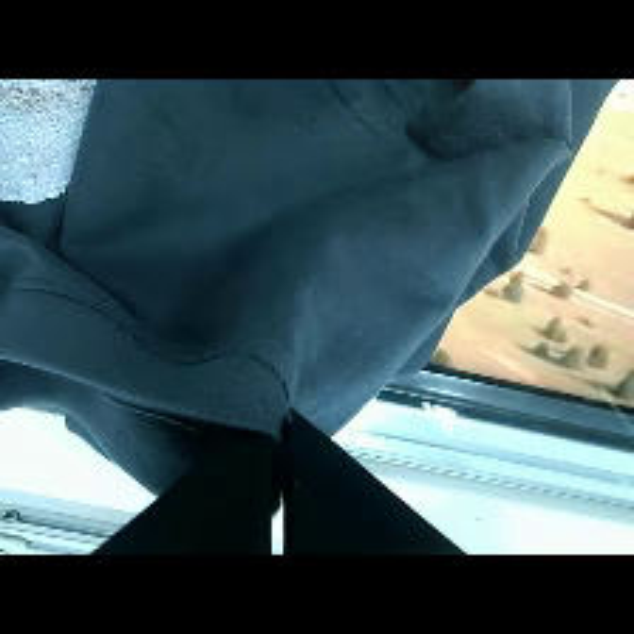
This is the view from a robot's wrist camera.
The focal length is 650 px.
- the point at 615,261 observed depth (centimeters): 32.2
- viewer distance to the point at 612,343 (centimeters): 34.4
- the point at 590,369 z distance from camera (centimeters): 35.2
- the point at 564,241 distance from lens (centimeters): 31.8
